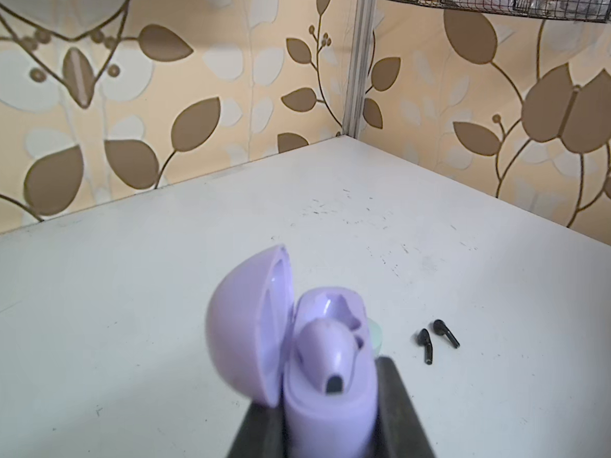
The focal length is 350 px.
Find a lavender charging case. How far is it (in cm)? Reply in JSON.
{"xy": [299, 354], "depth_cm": 7.6}
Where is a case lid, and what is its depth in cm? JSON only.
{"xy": [251, 306], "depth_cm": 7.7}
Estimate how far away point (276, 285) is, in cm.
8.7
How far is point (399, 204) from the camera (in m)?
0.618
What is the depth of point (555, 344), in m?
0.383
